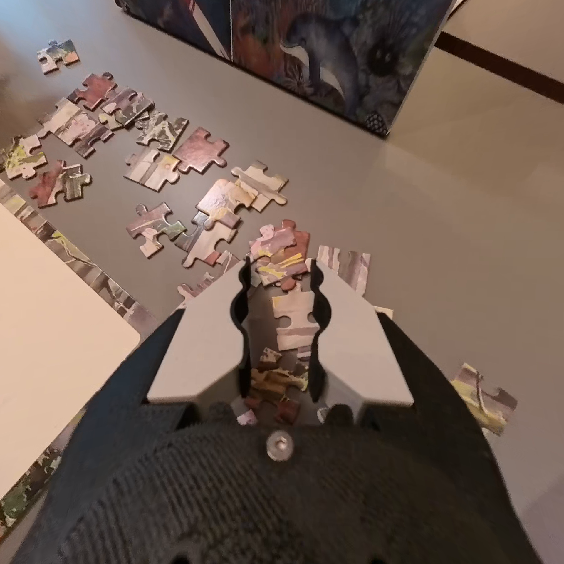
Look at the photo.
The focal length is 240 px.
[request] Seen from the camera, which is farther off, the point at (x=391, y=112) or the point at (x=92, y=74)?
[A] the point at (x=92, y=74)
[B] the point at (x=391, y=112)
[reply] [A] the point at (x=92, y=74)
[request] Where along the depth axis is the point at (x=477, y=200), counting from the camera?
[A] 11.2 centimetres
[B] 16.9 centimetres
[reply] [B] 16.9 centimetres
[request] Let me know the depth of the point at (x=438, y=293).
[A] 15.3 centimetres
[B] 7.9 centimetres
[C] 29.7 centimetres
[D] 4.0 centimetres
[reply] [A] 15.3 centimetres
